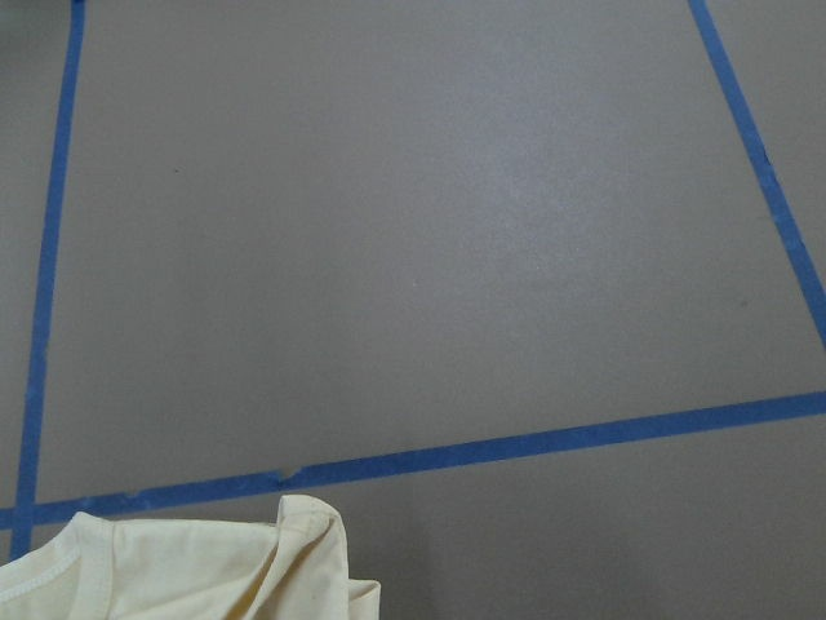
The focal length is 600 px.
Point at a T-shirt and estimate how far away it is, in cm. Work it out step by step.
Location: (138, 568)
Opposite edges: (20, 558), (346, 558)
Apparent size = 346 − 20 = 326 px
Actual size ≈ 15.2 cm
Distance = focal length × actual size / apparent size = 600 × 15.2 / 326 = 28.0 cm
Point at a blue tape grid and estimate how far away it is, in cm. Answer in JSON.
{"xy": [790, 407], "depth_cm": 27.2}
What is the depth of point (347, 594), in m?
0.26
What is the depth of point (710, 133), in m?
0.33
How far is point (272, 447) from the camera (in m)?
0.29
